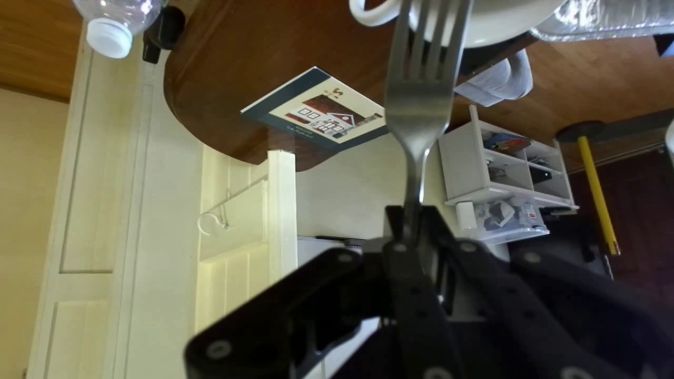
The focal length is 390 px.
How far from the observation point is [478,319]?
0.099 m

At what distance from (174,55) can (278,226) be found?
25.2cm

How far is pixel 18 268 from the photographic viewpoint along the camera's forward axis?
1.793 meters

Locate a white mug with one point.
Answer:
(494, 21)

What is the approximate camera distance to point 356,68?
1.292 ft

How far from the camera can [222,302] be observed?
65.8 cm

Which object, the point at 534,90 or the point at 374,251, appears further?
the point at 534,90

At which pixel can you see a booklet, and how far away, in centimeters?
(328, 113), 48.0 centimeters

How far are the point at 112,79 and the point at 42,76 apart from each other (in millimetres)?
666

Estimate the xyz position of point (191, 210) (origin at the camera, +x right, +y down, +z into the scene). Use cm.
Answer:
(-63.4, 8.5, 165.6)

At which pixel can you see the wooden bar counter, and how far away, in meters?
[227, 78], 0.402 meters

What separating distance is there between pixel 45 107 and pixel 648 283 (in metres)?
4.596

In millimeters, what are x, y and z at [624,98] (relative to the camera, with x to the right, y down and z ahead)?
(1898, -616, 2582)

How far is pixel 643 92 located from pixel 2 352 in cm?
376.7

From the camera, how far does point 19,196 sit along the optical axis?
1890 mm

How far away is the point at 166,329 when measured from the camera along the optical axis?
145.1 cm

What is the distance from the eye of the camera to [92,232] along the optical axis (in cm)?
141.0

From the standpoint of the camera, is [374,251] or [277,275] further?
[277,275]

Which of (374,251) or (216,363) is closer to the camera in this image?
(216,363)

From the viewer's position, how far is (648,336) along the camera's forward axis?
0.092 meters
